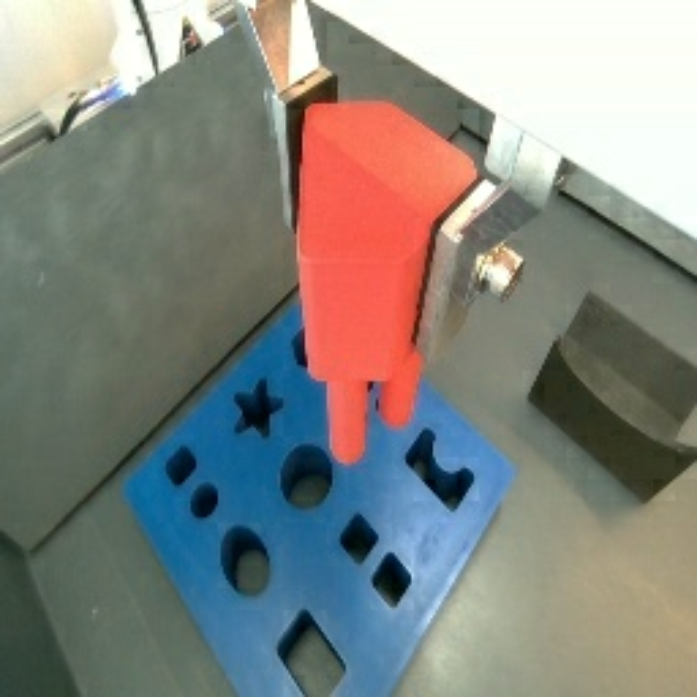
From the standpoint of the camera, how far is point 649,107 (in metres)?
0.062

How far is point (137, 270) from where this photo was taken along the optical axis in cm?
37.1

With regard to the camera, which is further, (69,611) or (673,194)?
(69,611)

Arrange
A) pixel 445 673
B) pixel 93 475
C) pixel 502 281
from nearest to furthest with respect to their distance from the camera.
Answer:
1. pixel 502 281
2. pixel 445 673
3. pixel 93 475

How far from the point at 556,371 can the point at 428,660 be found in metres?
0.217

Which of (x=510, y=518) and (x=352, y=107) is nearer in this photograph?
(x=352, y=107)

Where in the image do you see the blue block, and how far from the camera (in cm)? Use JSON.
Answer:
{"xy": [404, 535], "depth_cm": 32.5}

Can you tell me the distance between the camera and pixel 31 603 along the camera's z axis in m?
0.346

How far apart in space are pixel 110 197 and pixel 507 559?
15.62 inches

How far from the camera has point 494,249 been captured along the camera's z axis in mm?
117

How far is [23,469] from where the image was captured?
35.0 centimetres

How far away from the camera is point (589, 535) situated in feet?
1.209

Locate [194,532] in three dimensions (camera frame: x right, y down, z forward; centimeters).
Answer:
(-11.4, 10.6, 33.2)

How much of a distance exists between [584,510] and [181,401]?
393mm

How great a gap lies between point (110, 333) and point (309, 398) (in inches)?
7.02

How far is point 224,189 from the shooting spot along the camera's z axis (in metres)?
0.417

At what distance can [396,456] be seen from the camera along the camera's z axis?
353 mm

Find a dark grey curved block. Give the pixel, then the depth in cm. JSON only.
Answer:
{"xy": [624, 396], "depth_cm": 41.5}

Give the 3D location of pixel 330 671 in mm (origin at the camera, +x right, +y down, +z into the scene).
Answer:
(-7, 187, 330)
